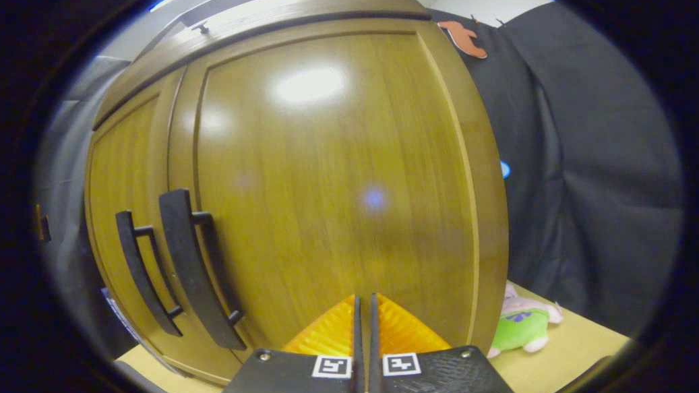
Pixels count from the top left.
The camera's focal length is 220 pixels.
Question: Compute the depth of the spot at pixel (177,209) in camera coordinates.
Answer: 11.6 cm

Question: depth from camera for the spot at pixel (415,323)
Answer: 9.9 cm

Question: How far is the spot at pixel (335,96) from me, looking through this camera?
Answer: 15.7 cm

